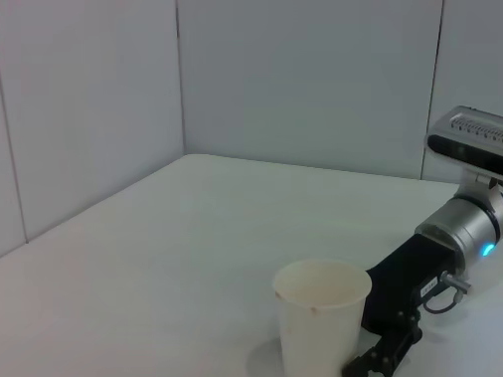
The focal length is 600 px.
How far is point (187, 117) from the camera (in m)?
0.96
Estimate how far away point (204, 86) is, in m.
0.93
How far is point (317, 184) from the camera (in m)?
0.87
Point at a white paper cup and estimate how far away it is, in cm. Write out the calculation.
Location: (321, 293)
Opposite edges: (279, 316), (357, 334)
Apparent span = sqrt((357 - 279)**2 + (334 - 316)**2) = 80 px
Actual span ~ 5.8 cm
Distance = focal length * actual span / apparent span = 600 * 5.8 / 80 = 43.5 cm
